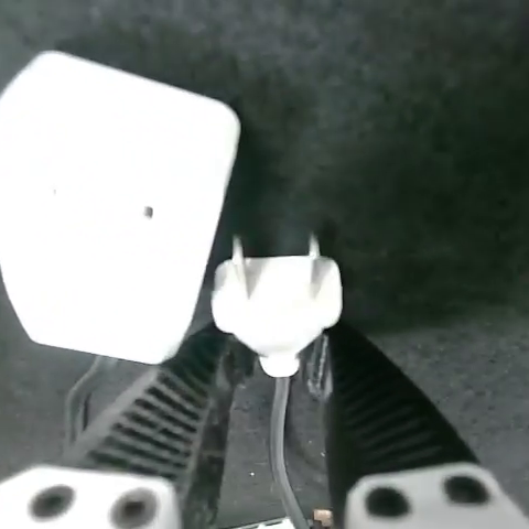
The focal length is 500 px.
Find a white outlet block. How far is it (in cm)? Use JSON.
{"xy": [107, 162], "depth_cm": 6.8}
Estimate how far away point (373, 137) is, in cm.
8.1
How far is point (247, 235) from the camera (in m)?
0.099
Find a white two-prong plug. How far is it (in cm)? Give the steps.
Pixel: (276, 303)
Endpoints: (236, 336), (319, 249)
Span in pixels = √((319 − 236)² + (336 − 249)²) = 120 px
Actual span ≈ 2.7 cm
Distance = focal length × actual span ÷ span in pixels = 500 × 2.7 ÷ 120 = 11.2 cm
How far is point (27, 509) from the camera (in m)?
0.071
